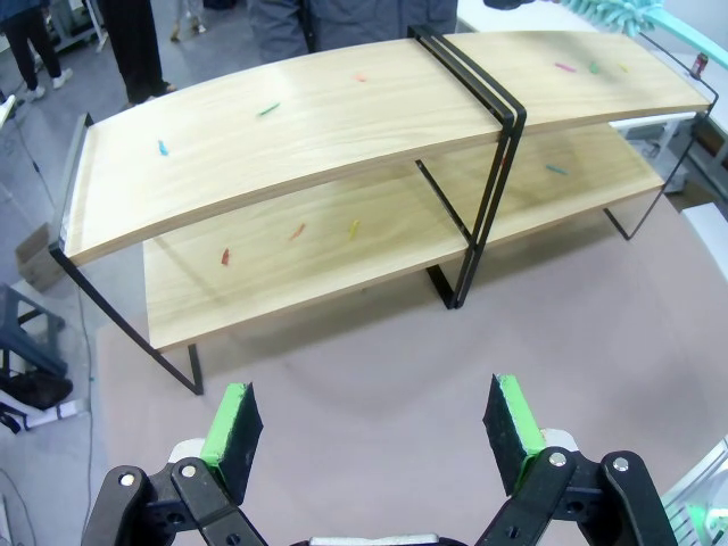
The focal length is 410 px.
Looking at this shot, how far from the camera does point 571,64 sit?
0.419 meters

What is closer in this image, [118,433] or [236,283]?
[236,283]

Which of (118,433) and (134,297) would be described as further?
(134,297)

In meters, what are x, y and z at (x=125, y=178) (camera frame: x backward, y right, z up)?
(-0.326, -0.217, 0.092)

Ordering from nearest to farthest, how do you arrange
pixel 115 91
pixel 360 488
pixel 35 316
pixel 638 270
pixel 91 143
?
1. pixel 91 143
2. pixel 360 488
3. pixel 638 270
4. pixel 35 316
5. pixel 115 91

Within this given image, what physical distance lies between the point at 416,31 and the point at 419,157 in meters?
0.217

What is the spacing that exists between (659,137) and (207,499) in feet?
6.556

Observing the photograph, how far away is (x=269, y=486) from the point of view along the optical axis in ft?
1.629

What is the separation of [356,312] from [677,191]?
1979 mm

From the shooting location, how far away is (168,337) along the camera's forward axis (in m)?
0.438

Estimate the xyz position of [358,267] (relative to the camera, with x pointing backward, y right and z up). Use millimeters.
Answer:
(-483, -6, 13)

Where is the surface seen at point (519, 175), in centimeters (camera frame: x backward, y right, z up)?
(-56.0, 22.6, 15.0)

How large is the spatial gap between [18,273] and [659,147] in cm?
309.6

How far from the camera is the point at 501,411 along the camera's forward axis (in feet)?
0.391

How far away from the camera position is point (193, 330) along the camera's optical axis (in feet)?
1.451

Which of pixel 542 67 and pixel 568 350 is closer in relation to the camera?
pixel 542 67

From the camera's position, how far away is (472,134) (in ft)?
1.108

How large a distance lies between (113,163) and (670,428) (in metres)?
0.836

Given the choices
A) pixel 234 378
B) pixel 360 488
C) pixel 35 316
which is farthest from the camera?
pixel 35 316

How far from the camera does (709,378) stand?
541mm

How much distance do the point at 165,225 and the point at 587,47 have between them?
0.566 meters

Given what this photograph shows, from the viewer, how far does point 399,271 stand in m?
0.483

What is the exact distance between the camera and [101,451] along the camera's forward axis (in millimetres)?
1207
